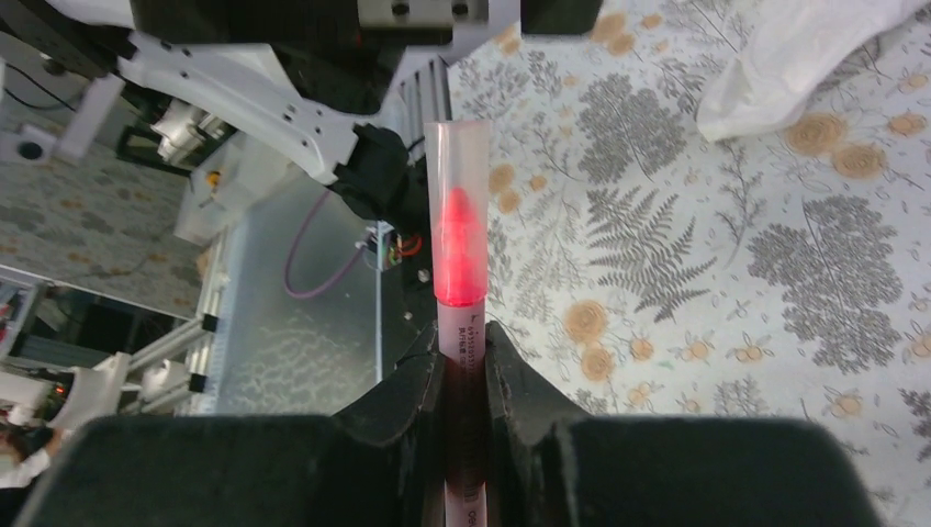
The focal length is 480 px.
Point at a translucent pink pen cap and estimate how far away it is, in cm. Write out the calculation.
Position in the image: (457, 139)
Opposite edges: (457, 122), (457, 305)
Span in the image = 305 - 122 = 183 px
True span ~ 3.8 cm
Distance from the camera = focal length * true span / span in the image = 480 * 3.8 / 183 = 10.0 cm
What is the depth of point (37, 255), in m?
1.774
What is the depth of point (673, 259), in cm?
40.3
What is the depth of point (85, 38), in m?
0.353
